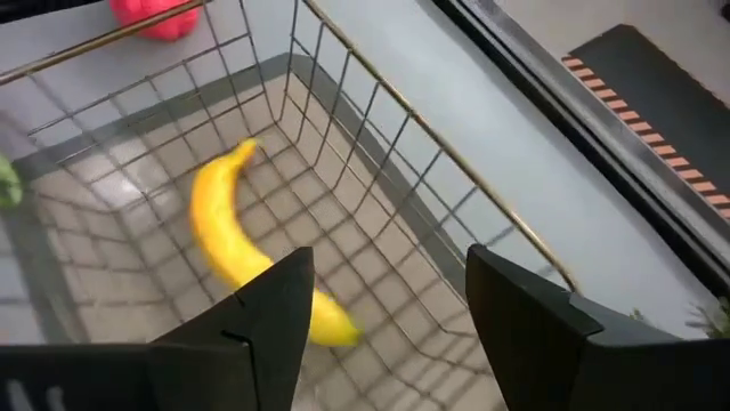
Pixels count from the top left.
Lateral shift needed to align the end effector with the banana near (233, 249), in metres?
0.10 metres left
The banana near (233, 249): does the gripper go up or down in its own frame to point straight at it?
down
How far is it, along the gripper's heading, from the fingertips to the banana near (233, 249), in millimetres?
133 millimetres
